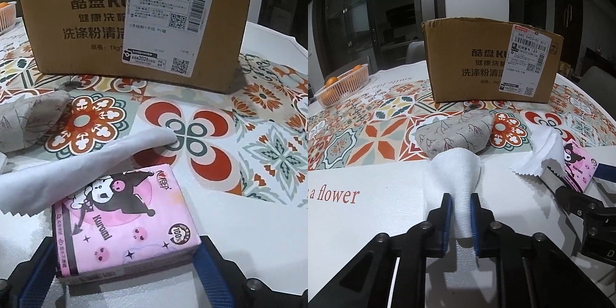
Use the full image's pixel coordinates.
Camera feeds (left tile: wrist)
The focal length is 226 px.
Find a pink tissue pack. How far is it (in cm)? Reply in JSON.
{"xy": [122, 219], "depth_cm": 10.7}
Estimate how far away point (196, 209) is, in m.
0.139
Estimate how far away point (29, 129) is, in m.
0.158
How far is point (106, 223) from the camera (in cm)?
10.6
